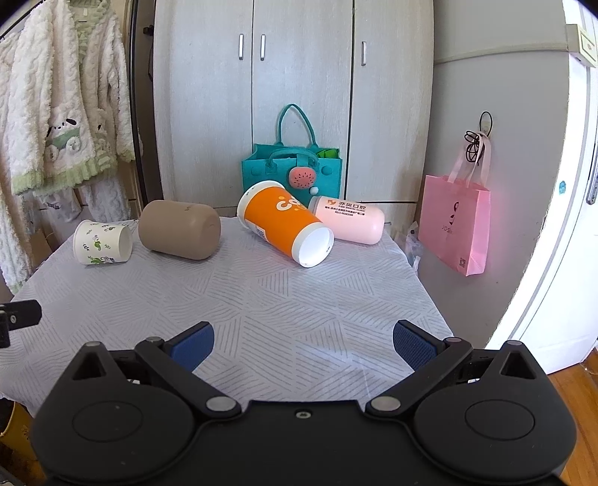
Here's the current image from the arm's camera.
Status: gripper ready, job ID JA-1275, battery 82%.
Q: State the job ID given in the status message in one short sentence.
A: The job ID is JA-1275.
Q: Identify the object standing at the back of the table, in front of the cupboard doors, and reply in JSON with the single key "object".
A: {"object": "handbag"}
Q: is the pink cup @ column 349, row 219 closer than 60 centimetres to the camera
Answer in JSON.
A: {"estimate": true}
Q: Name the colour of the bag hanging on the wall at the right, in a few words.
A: Light pink
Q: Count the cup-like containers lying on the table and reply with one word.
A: Four
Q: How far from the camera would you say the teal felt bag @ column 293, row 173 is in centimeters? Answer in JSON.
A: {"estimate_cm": 76.4}
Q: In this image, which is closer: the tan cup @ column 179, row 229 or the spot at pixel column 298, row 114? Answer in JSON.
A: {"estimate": "tan cup @ column 179, row 229"}
